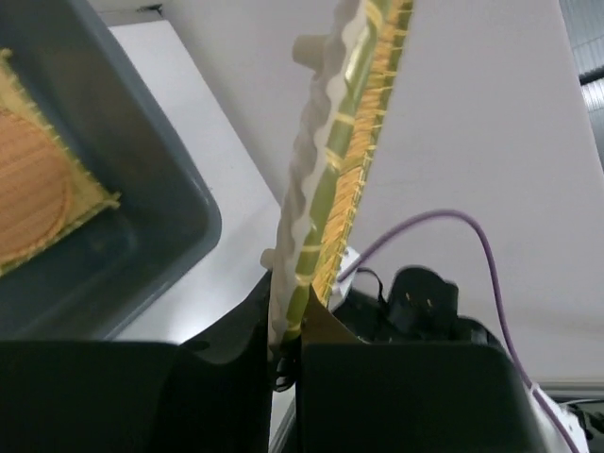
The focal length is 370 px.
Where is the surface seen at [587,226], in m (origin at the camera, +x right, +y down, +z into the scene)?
(0.464, -0.007, 0.596)

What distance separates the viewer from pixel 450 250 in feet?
2.361

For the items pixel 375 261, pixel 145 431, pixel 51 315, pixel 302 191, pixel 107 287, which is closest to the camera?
pixel 145 431

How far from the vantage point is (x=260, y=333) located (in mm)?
84

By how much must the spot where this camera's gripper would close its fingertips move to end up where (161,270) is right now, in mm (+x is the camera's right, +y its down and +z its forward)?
(-146, 27, 251)

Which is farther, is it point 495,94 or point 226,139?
point 226,139

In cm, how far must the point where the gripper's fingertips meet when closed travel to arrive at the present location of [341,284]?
24.8

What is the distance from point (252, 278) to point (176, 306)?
0.166 metres

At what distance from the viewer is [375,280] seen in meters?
0.826

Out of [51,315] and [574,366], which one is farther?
[574,366]

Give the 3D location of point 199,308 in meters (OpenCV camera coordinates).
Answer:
(-0.157, 0.120, 0.569)

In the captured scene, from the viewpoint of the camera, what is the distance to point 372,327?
0.434 metres

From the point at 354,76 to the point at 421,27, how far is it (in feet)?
1.880

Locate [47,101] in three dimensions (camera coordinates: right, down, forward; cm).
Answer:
(-29.8, -15.1, 42.9)

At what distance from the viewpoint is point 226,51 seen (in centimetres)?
68.8

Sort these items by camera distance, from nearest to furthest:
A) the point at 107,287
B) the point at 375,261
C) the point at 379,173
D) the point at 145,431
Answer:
the point at 145,431, the point at 107,287, the point at 379,173, the point at 375,261

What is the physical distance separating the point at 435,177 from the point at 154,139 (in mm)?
470

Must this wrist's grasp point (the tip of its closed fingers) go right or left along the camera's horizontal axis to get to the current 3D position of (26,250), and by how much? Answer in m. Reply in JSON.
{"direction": "left", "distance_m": 0.272}

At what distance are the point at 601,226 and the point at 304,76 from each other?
1.806 feet

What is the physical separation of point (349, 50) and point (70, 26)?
43.5cm

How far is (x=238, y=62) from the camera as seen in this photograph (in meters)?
0.690

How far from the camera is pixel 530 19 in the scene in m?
0.491

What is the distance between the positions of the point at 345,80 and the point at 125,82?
407mm

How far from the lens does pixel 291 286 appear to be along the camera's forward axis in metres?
0.084

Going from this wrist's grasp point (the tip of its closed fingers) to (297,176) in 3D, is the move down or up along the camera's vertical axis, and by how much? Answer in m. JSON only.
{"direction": "up", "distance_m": 0.028}

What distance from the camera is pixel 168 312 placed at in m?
0.525
